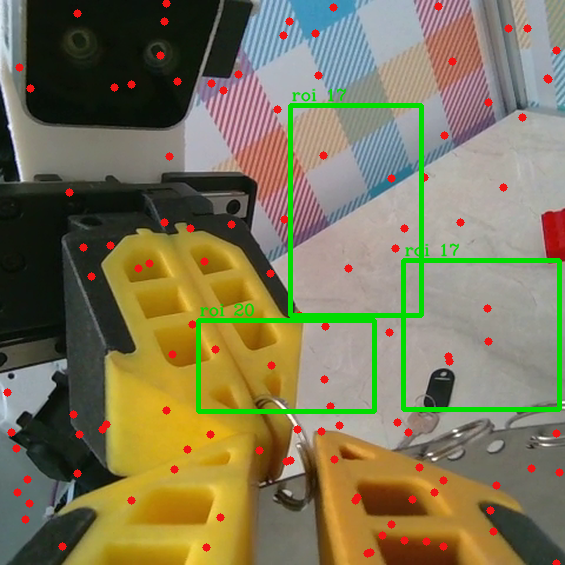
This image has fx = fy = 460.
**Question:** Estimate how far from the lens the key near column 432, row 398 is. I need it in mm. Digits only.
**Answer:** 415

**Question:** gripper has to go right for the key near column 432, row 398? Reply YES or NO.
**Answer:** YES

